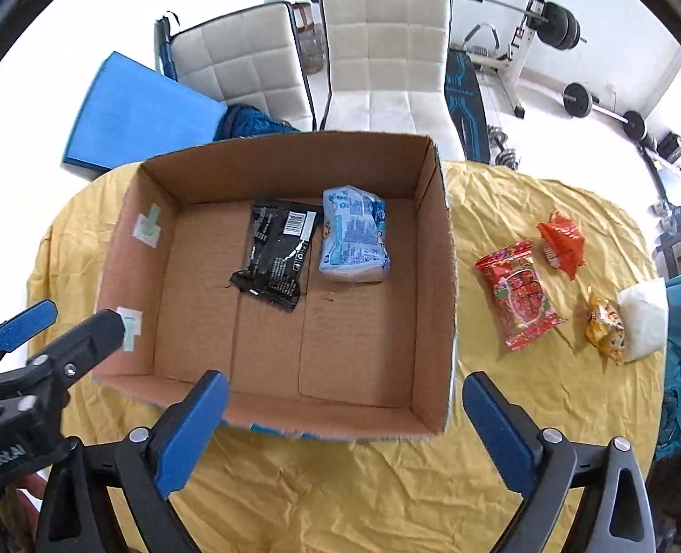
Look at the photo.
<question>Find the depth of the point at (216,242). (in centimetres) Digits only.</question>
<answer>33.0</answer>
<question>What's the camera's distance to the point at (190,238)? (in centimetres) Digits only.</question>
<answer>33.5</answer>
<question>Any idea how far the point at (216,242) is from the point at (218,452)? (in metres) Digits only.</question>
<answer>0.253</answer>
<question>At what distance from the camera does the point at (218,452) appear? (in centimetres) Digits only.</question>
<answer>26.4</answer>
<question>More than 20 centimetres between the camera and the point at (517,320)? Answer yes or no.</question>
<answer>yes</answer>
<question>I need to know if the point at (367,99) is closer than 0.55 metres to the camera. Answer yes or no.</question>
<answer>no</answer>
